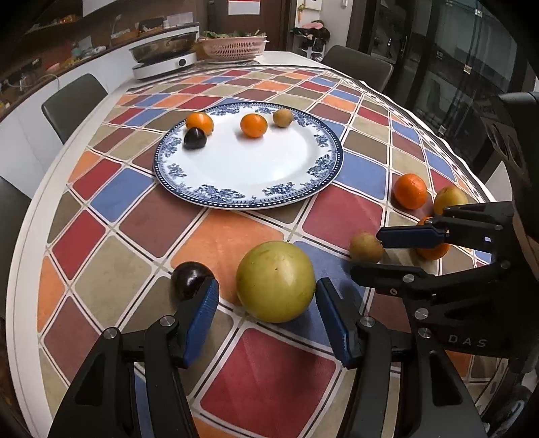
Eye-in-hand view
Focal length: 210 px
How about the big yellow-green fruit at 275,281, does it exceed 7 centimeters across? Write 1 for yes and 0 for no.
0
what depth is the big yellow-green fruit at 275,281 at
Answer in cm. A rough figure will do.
About 10 centimeters
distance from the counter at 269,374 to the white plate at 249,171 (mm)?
About 178 millimeters
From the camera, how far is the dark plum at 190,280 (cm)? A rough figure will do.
About 12 centimeters
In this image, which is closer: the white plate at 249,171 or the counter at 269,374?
The counter
